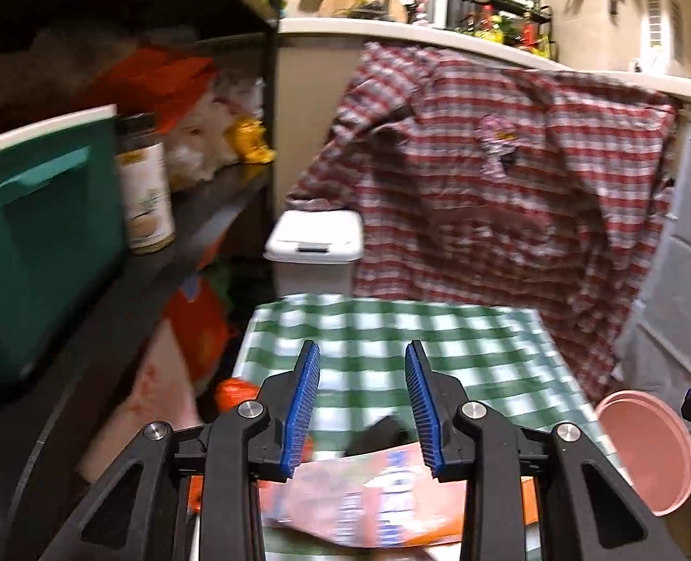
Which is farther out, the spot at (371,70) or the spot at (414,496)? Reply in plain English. The spot at (371,70) sits farther back.
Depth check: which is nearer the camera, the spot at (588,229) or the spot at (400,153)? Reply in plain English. The spot at (588,229), I think.
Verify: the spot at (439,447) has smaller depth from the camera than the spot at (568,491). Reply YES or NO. NO
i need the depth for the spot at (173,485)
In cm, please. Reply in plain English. That's 6 centimetres.
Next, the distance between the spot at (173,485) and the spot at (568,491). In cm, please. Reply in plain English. 9 centimetres or so.
